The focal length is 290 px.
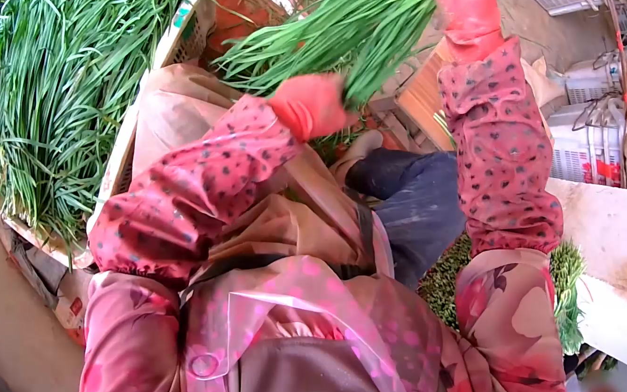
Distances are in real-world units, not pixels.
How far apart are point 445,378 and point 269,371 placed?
140 millimetres

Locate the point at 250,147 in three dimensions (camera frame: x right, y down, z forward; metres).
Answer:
(-0.060, -0.046, 0.266)

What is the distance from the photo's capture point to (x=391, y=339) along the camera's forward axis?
21.9 cm

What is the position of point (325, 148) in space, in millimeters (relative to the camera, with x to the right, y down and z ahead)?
(36, -138, 835)

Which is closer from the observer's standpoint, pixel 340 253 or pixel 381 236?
pixel 340 253

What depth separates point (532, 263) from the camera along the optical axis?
211 millimetres

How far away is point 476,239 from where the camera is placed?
0.914 feet

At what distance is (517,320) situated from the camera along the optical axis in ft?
0.605

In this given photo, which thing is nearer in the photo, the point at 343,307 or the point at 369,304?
the point at 343,307

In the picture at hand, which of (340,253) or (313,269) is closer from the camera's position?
(313,269)

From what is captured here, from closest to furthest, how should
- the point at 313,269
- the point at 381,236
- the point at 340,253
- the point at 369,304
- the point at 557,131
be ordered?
the point at 313,269 < the point at 369,304 < the point at 340,253 < the point at 381,236 < the point at 557,131

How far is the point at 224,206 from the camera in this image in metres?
0.276

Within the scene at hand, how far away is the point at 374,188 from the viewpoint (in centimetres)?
68.1

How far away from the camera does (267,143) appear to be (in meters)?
0.265

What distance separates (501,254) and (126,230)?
0.348 meters

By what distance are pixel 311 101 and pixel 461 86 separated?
0.160m

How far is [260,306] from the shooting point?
20.8 cm

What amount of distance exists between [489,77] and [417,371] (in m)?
0.247

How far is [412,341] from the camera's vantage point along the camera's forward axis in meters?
0.218

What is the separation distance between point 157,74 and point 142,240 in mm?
264

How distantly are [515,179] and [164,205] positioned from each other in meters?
0.317

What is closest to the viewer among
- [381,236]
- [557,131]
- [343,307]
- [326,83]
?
[343,307]

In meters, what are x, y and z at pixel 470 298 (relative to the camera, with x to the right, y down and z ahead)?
(0.171, 0.115, 0.269)
